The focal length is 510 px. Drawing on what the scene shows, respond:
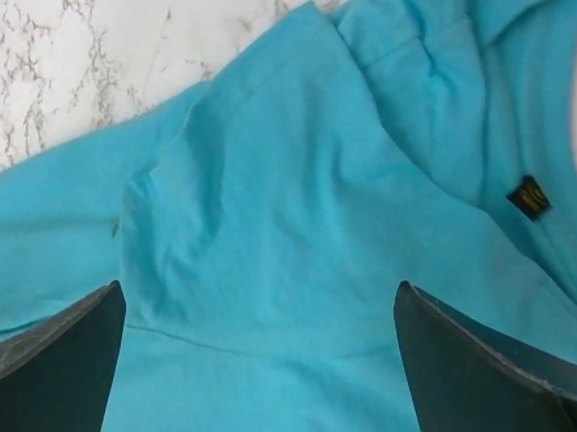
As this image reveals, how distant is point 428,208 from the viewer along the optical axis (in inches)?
9.37

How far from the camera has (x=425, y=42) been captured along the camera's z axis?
0.240 metres

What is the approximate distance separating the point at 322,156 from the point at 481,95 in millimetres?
77

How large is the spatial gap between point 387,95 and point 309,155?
47mm

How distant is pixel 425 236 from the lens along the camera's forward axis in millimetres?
236

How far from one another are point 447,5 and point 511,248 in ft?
0.365

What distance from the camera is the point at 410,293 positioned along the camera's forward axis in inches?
5.51

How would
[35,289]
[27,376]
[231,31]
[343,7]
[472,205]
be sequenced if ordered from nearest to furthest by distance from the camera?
1. [27,376]
2. [472,205]
3. [343,7]
4. [231,31]
5. [35,289]

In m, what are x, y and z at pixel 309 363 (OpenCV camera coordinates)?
(0.011, 0.074, 0.253)

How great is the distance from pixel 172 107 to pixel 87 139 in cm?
6.1

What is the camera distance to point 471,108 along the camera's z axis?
0.236 meters

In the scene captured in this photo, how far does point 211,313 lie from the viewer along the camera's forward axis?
27.0 centimetres

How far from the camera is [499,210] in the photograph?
234mm

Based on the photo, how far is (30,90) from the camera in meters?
0.319

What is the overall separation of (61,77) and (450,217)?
24.6 centimetres

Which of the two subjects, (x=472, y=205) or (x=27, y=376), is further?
(x=472, y=205)

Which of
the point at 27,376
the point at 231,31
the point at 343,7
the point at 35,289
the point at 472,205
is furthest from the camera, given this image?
the point at 35,289

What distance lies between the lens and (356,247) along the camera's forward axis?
24.5 cm

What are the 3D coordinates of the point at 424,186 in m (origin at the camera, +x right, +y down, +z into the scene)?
(0.063, -0.014, 0.241)

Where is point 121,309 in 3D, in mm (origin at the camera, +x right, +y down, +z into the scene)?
(-49, 27, 145)

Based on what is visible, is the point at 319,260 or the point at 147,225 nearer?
the point at 319,260

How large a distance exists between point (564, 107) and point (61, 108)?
0.278 metres

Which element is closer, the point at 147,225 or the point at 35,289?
the point at 147,225
